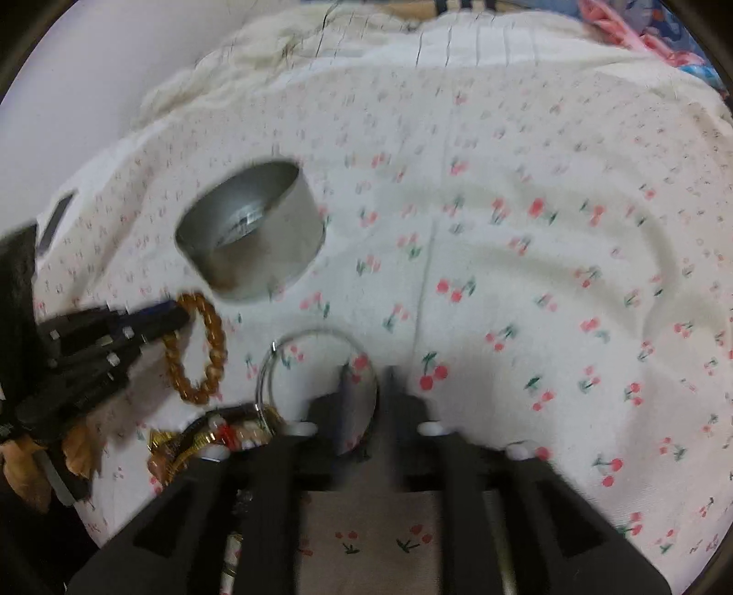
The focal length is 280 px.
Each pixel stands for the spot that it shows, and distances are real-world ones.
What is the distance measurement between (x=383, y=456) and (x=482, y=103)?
325 millimetres

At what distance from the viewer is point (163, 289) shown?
0.711 ft

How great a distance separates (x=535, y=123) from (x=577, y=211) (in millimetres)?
133

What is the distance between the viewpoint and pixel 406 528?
0.283 ft

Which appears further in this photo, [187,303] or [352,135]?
[352,135]

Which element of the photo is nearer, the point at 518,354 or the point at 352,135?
the point at 518,354

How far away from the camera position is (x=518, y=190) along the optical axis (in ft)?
0.501

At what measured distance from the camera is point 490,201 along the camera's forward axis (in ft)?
0.521

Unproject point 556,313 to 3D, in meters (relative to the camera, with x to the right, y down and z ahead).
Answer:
(0.090, 0.003, 0.112)

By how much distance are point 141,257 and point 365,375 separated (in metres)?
0.328

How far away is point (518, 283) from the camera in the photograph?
0.125 m

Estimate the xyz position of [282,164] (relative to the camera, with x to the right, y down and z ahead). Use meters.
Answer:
(-0.062, -0.103, 0.178)

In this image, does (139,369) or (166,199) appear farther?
(166,199)

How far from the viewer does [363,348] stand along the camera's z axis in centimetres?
13.7

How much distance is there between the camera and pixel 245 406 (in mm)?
142

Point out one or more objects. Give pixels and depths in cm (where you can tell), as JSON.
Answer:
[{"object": "tin", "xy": [252, 229], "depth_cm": 13.4}, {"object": "thin silver bangle", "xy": [316, 337]}]

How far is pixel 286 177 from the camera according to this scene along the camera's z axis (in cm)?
18.6

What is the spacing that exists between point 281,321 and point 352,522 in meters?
0.113
